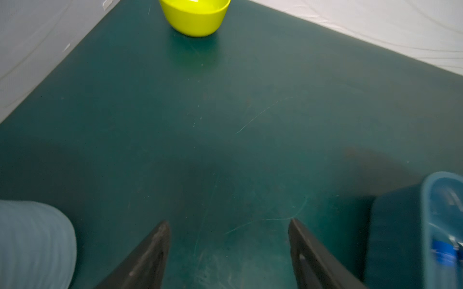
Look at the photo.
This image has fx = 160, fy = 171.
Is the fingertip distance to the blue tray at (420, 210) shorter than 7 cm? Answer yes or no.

no

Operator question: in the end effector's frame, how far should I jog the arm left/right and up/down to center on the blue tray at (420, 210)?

right 16.4 cm, down 2.5 cm

